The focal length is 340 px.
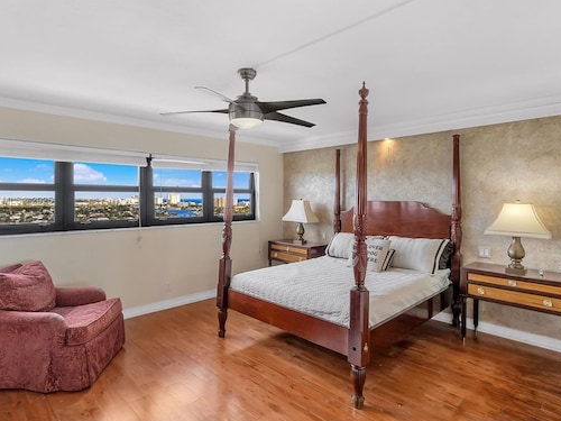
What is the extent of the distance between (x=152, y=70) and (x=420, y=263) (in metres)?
3.18

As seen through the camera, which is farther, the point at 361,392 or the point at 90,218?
the point at 90,218

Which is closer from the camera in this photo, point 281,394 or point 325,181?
point 281,394

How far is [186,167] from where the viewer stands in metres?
4.54

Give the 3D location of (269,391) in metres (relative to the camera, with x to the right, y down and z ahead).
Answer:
(-0.08, 1.35, 2.61)

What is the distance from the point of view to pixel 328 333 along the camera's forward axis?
8.74 ft

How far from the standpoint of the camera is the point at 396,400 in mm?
2539

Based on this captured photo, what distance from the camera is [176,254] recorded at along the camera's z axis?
4.52 metres

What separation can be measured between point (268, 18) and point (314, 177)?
369 cm

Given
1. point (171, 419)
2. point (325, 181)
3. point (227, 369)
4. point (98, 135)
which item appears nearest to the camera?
point (171, 419)

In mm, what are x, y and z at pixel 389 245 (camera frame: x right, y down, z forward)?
(1213, 384, 3896)

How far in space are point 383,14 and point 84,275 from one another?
3.75 meters

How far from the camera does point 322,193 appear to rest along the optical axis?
533 centimetres

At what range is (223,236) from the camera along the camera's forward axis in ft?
11.7

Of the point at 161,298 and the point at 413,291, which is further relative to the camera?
the point at 161,298

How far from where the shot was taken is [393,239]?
13.5 ft

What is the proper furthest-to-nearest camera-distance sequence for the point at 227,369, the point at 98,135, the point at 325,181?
the point at 325,181
the point at 98,135
the point at 227,369

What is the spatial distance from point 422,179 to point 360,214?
2097 mm

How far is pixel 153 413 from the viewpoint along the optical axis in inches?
91.6

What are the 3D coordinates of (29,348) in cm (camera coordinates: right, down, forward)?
(-185, 102, 250)

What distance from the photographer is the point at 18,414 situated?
2.25 metres

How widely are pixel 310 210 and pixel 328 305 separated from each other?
259 centimetres

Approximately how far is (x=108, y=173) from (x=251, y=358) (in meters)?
2.68
